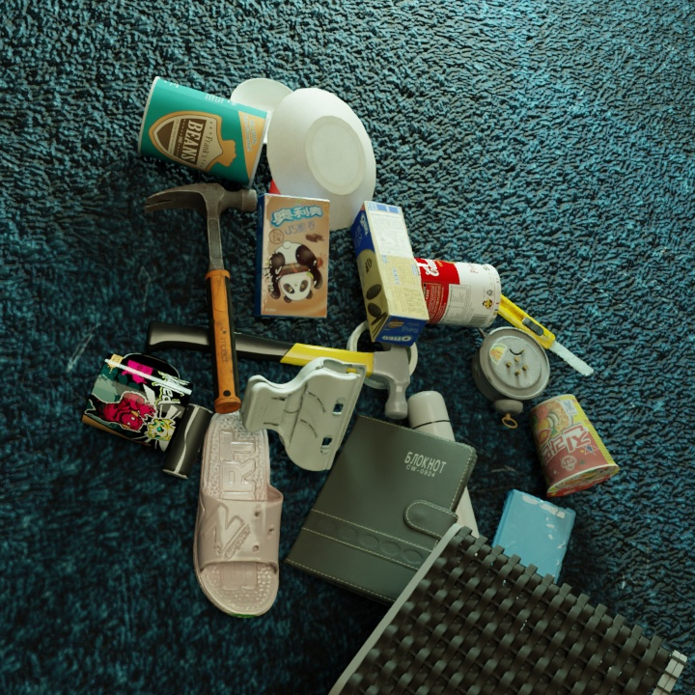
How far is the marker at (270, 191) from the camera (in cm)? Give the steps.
Edges: (273, 178), (258, 239)
Physical size across the line of sight ≈ 8.2 cm
Size in pixels = √((273 − 258)² + (239 − 178)²) = 63 px
Focal length ≈ 890 px
Distance = focal length × physical size / size in pixels = 890 × 8.2 / 63 = 115.8 cm
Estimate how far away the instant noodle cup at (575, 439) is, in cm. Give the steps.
Edges: (556, 396), (585, 489)
Physical size across the line of sight ≈ 12.8 cm
Size in pixels = √((585 − 556)² + (489 − 396)²) = 97 px
Distance = focal length × physical size / size in pixels = 890 × 12.8 / 97 = 117.4 cm
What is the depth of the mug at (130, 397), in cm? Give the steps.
Edges: (96, 378), (183, 412)
Physical size across the line of sight ≈ 10.6 cm
Size in pixels = √((183 − 96)² + (412 − 378)²) = 93 px
Distance = focal length × physical size / size in pixels = 890 × 10.6 / 93 = 101.4 cm
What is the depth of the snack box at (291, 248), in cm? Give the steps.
Edges: (294, 196), (290, 316)
Physical size across the line of sight ≈ 15.1 cm
Size in pixels = √((294 − 290)² + (316 − 196)²) = 120 px
Distance = focal length × physical size / size in pixels = 890 × 15.1 / 120 = 112.0 cm
